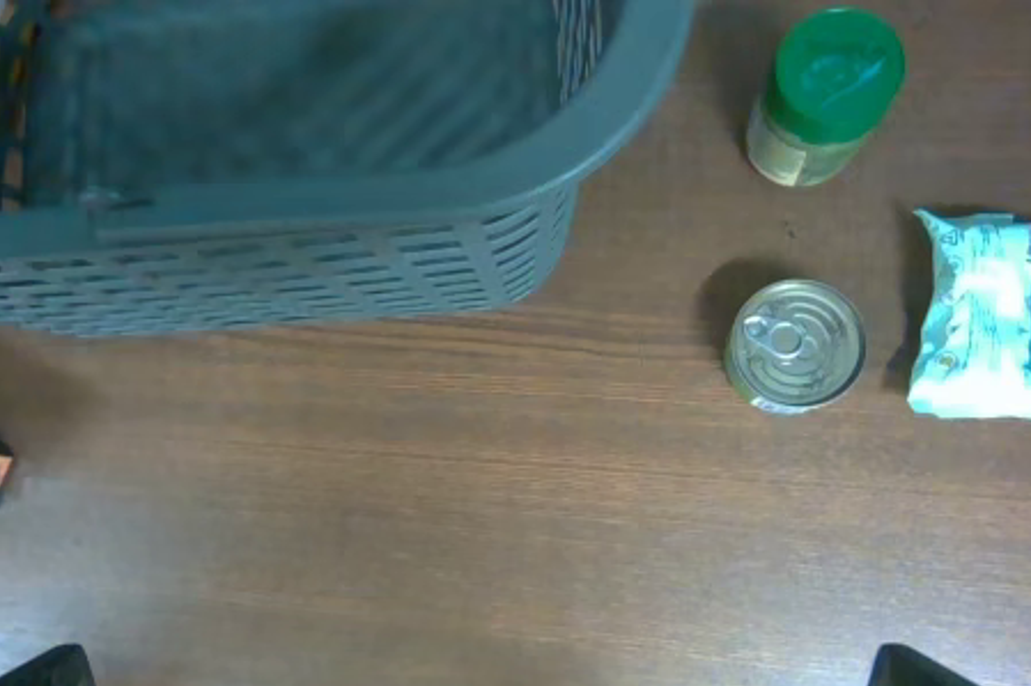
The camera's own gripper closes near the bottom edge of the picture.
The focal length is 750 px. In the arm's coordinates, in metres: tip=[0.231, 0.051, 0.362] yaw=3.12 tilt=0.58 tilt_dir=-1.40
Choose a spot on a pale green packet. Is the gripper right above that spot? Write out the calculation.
Pale green packet: pixel (983, 377)
Spot straight below the gripper: (560, 548)
Offset right in the picture ≈ 0.239 m
Offset up in the picture ≈ 0.098 m
Picture right, in the arm's axes = (cos(yaw), sin(yaw)) = (cos(3.12), sin(3.12)) = (-1.000, 0.022)
Picture up, in the arm's axes = (-sin(yaw), cos(yaw)) = (-0.022, -1.000)
Move = offset right × picture right + offset up × picture up = 0.239 × (-1.000, 0.022) + 0.098 × (-0.022, -1.000) = (-0.241, -0.093) m
New position = tip + move = (0.231, 0.051) + (-0.241, -0.093) = (-0.010, -0.042) m
Length of the move = √((-0.241)² + (-0.093)²) = 0.258 m
Lined up (within 0.02 m)? 0.258 ≥ 0.02, so no
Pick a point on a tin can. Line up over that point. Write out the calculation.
Tin can: pixel (795, 345)
Spot straight below the gripper: (560, 548)
Offset right in the picture ≈ 0.137 m
Offset up in the picture ≈ 0.118 m
Picture right, in the arm's axes = (cos(yaw), sin(yaw)) = (cos(3.12), sin(3.12)) = (-1.000, 0.022)
Picture up, in the arm's axes = (-sin(yaw), cos(yaw)) = (-0.022, -1.000)
Move = offset right × picture right + offset up × picture up = 0.137 × (-1.000, 0.022) + 0.118 × (-0.022, -1.000) = (-0.140, -0.115) m
New position = tip + move = (0.231, 0.051) + (-0.140, -0.115) = (0.091, -0.064) m
Length of the move = √((-0.140)² + (-0.115)²) = 0.181 m
Lined up before moving (within 0.02 m)? 0.181 ≥ 0.02, so no
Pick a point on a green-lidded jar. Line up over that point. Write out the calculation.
Green-lidded jar: pixel (836, 79)
Spot straight below the gripper: (560, 548)
Offset right in the picture ≈ 0.150 m
Offset up in the picture ≈ 0.249 m
Picture right, in the arm's axes = (cos(yaw), sin(yaw)) = (cos(3.12), sin(3.12)) = (-1.000, 0.022)
Picture up, in the arm's axes = (-sin(yaw), cos(yaw)) = (-0.022, -1.000)
Move = offset right × picture right + offset up × picture up = 0.150 × (-1.000, 0.022) + 0.249 × (-0.022, -1.000) = (-0.155, -0.246) m
New position = tip + move = (0.231, 0.051) + (-0.155, -0.246) = (0.076, -0.195) m
Length of the move = √((-0.155)² + (-0.246)²) = 0.291 m
Lined up before moving (within 0.02 m)? 0.291 ≥ 0.02, so no
